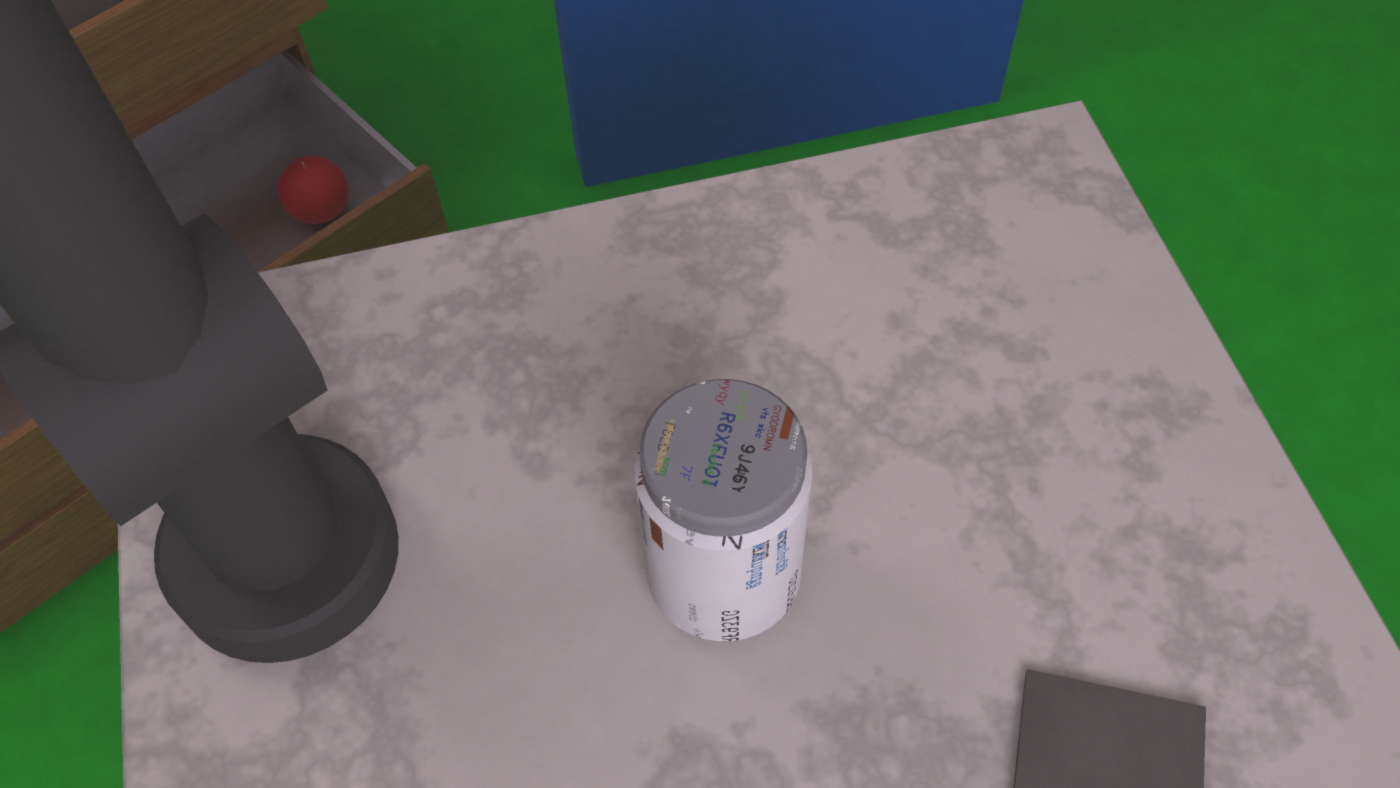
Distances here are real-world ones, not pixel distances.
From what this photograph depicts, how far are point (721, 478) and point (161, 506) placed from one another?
9.36 inches

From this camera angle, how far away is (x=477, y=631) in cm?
64.0

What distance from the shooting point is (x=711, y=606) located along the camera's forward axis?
23.41 inches

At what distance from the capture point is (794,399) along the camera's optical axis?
70.9 centimetres

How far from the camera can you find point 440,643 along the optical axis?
637 millimetres

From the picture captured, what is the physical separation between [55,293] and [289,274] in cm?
33.4

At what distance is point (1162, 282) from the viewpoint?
74.7 cm

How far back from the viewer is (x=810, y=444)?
0.69 metres

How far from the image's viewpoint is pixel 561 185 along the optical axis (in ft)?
5.72

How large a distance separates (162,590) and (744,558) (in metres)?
0.28

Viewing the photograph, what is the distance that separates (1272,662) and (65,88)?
56.4cm

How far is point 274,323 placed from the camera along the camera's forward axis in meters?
0.49

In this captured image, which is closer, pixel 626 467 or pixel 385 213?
pixel 626 467

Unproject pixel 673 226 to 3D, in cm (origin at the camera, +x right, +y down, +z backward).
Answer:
(-1.6, -9.9, -77.5)

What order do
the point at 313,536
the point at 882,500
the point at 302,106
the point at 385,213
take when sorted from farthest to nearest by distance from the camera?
the point at 302,106, the point at 385,213, the point at 882,500, the point at 313,536

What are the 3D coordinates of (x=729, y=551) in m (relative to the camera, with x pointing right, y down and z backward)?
(0.012, 0.066, -0.545)

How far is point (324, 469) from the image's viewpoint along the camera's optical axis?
0.65 metres

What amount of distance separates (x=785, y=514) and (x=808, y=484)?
19 mm

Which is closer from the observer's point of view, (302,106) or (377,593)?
(377,593)

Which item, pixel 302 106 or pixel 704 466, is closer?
pixel 704 466

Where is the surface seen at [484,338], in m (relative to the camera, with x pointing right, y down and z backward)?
(-0.121, -0.031, -0.734)

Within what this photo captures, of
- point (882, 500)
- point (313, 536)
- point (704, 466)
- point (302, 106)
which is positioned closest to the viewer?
point (704, 466)

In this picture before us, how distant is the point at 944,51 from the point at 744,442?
1274 millimetres
